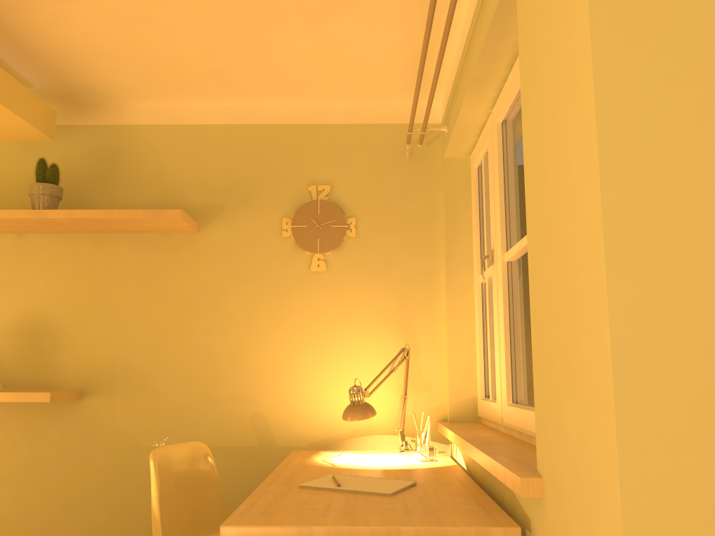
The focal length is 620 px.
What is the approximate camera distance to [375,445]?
9.42 feet

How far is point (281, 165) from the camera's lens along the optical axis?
311 centimetres

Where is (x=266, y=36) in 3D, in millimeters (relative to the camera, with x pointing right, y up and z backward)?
(-366, 935, -2518)

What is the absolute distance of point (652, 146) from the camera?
1011mm

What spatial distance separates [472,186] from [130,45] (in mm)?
1624

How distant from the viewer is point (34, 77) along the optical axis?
287cm

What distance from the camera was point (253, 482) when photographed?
285cm

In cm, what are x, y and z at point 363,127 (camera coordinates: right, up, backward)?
(3, 71, -313)

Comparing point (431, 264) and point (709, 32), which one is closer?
point (709, 32)

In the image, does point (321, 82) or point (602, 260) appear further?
point (321, 82)

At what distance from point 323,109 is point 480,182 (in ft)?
2.90

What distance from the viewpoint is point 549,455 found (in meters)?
1.28

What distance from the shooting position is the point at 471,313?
9.56ft

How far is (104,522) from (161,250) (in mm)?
1279

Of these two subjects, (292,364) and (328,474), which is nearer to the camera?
(328,474)

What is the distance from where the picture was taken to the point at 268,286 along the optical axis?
3.00 m

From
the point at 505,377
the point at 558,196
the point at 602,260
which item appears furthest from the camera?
the point at 505,377

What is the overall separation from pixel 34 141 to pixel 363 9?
1742mm

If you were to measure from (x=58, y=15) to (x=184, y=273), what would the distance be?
122cm

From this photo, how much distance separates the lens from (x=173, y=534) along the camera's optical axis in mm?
2264

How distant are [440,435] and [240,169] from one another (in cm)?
161

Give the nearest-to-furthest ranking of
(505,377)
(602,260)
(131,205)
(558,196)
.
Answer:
(602,260), (558,196), (505,377), (131,205)

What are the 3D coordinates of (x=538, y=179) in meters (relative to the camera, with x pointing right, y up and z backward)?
(0.40, 0.19, -1.36)
